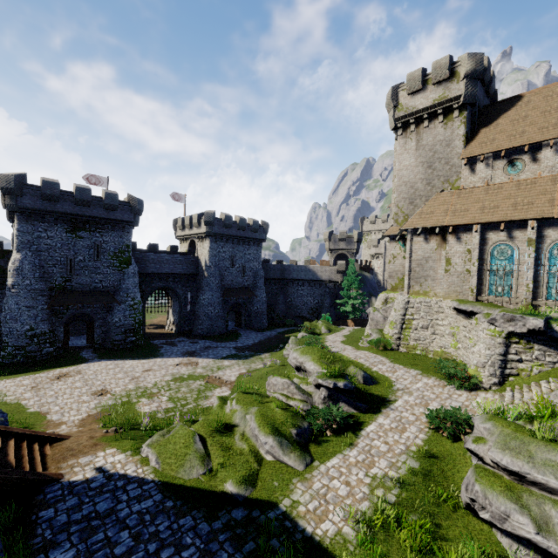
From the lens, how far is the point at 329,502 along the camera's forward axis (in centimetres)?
840

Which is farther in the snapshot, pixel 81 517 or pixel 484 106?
pixel 484 106

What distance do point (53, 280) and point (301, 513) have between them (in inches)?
1219

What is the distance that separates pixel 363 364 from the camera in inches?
738

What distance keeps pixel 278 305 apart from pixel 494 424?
42.3m

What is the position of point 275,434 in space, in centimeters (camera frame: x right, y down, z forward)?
(-11, 578, 1036)

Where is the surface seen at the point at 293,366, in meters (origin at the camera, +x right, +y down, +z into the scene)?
(1.06, 6.43, 20.48)

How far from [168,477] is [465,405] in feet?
43.9

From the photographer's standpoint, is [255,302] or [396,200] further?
[255,302]

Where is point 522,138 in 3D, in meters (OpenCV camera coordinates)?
(18.23, -10.54, 20.88)

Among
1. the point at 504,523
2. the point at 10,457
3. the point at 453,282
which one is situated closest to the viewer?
the point at 504,523

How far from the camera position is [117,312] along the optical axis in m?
31.2

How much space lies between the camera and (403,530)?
7402 mm

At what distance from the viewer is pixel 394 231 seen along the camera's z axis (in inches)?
1085

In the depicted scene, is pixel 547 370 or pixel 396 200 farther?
pixel 396 200

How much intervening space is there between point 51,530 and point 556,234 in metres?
27.2

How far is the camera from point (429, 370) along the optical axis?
58.1 feet

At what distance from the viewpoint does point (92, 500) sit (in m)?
8.30

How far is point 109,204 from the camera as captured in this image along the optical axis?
29828mm

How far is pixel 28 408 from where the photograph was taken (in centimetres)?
1705

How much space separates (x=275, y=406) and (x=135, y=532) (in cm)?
659

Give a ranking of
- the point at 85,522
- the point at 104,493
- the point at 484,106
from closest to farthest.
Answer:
the point at 85,522 → the point at 104,493 → the point at 484,106

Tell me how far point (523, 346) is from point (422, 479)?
1042cm
